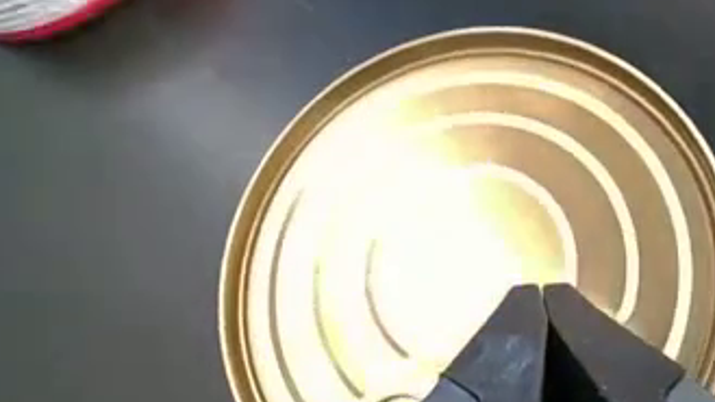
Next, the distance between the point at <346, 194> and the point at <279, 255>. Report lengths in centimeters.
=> Roughly 1.7 centimeters.
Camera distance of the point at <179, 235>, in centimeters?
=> Roughly 17.0 centimeters.
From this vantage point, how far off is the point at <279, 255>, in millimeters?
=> Roughly 141 millimeters.
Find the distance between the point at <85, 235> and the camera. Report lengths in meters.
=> Roughly 0.179 meters.
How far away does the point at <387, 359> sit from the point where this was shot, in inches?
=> Roughly 5.1 inches.
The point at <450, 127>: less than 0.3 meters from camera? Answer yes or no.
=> Yes.
